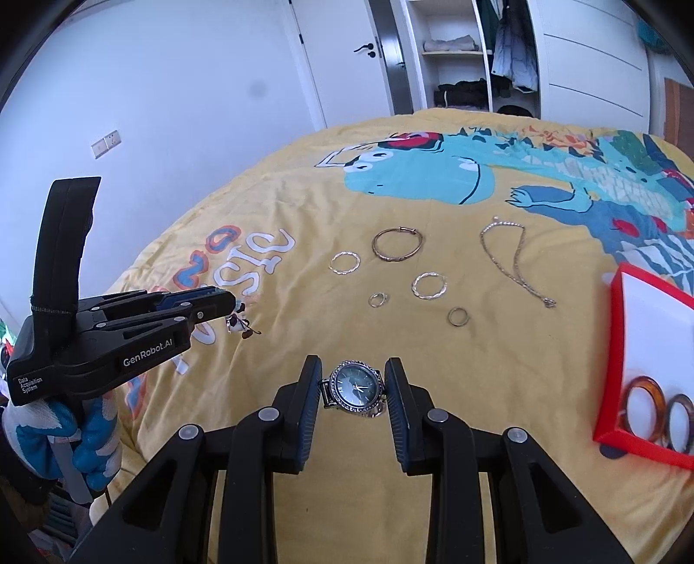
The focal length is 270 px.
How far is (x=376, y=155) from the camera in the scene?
2.051 feet

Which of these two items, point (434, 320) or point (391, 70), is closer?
point (434, 320)

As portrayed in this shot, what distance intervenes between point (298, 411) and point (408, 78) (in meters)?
2.049

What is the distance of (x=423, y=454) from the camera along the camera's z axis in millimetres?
63

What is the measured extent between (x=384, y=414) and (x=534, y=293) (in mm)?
206

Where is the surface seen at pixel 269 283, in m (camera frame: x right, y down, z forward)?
(-0.114, -0.019, 0.354)

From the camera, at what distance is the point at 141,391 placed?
25.5 centimetres

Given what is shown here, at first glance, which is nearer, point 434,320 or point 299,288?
point 434,320

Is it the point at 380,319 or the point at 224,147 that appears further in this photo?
the point at 224,147

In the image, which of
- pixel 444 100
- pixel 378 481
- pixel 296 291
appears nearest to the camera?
pixel 378 481

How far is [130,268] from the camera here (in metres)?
0.561

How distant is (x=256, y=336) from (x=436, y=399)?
0.203 meters

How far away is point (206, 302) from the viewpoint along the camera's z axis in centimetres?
17.1

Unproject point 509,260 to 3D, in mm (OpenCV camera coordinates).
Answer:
(194, -46, 291)

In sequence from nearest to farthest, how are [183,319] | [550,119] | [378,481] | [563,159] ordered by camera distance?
1. [183,319]
2. [378,481]
3. [563,159]
4. [550,119]

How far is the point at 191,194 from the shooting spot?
1.316m

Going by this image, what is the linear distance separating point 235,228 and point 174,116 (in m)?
1.307

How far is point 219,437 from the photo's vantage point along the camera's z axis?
6.6 centimetres

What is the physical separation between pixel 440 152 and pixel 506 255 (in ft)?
1.342

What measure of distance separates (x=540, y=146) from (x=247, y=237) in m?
0.796

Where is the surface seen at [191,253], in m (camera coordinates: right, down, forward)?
(-0.339, -0.091, 0.485)

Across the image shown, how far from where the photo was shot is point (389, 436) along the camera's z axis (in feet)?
0.627

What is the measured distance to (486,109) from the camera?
1.100m
